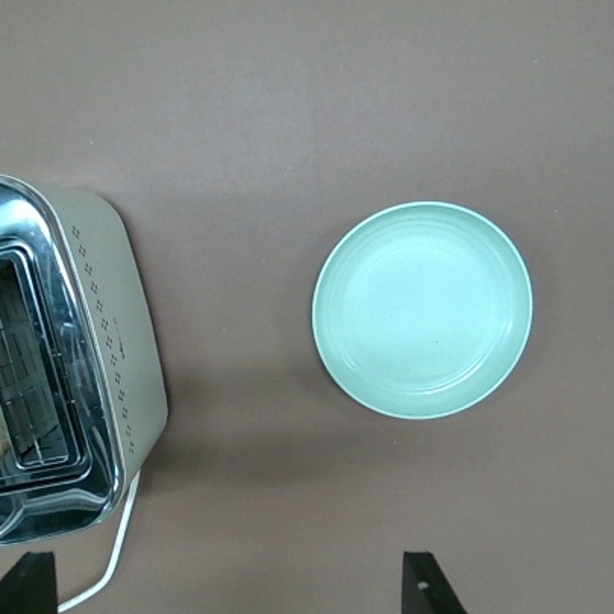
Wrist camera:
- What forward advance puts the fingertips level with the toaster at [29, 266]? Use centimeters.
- 21.5 cm.
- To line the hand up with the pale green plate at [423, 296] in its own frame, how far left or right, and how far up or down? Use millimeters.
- It's 153 mm to the right and 70 mm up.
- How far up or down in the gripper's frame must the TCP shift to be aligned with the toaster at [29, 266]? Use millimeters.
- The up/down offset of the toaster at [29, 266] from the tool axis, in gripper coordinates, is 91 mm up.
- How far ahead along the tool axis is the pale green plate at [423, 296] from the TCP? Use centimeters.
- Around 38.8 cm forward.
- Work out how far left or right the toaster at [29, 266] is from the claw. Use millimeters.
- Roughly 142 mm to the left.
